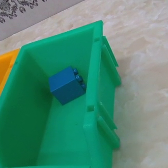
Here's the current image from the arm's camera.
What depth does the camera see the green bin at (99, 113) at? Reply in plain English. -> The camera is 0.171 metres from the green bin at (99, 113).
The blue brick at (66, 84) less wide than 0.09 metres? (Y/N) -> Y
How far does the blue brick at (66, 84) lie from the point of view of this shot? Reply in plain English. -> The camera is 0.266 metres from the blue brick at (66, 84).
